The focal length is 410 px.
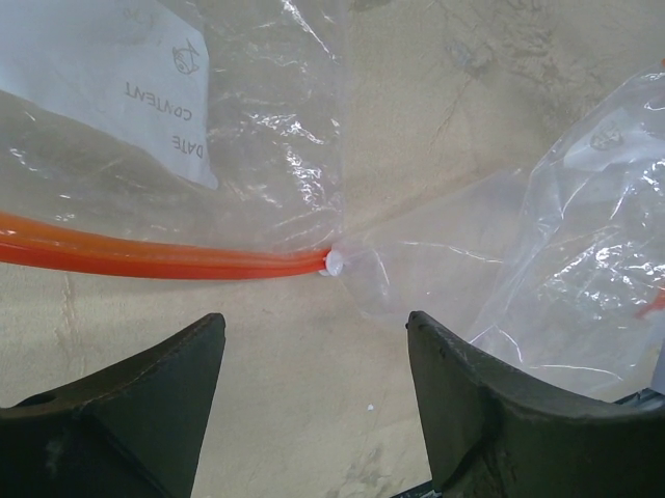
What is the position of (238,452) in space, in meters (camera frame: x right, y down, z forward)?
(-0.064, 0.128, 0.257)

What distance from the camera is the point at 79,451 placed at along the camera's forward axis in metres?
0.064

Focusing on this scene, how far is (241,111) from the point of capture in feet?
0.686

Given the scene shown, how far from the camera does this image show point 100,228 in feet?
0.620

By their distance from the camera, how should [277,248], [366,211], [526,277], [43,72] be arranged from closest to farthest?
[43,72], [277,248], [366,211], [526,277]

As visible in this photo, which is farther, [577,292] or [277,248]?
[577,292]

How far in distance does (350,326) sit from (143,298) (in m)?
0.134

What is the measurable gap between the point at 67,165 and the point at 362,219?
0.162 meters

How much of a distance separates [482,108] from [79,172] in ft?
0.855

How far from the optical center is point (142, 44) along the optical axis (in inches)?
7.09

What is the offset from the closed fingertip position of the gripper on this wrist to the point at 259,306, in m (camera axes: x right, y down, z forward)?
(-0.038, 0.007, 0.092)

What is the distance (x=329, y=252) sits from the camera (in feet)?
0.819

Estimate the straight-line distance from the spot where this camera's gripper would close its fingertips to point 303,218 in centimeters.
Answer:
10.5

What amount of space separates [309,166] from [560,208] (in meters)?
0.266

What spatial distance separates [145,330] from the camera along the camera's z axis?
21.0 cm

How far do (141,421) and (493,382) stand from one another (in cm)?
7.4

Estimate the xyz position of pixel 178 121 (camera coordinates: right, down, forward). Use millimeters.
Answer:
(-78, -64, 195)

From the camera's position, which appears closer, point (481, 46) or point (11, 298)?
point (11, 298)

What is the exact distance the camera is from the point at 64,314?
0.189 metres

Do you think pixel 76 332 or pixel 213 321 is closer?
pixel 213 321

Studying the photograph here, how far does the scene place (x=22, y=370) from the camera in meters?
0.186

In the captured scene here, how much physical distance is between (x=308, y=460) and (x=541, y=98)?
336 millimetres

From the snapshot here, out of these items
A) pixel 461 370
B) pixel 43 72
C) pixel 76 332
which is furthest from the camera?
pixel 76 332

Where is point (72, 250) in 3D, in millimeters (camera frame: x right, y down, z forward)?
(-68, -1, 103)

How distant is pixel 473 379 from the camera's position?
0.084 metres

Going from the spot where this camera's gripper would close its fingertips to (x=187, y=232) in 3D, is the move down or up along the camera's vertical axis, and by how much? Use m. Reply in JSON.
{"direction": "up", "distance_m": 0.035}

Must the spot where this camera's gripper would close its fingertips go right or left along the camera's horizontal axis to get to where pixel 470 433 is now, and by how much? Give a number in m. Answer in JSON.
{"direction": "right", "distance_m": 0.035}
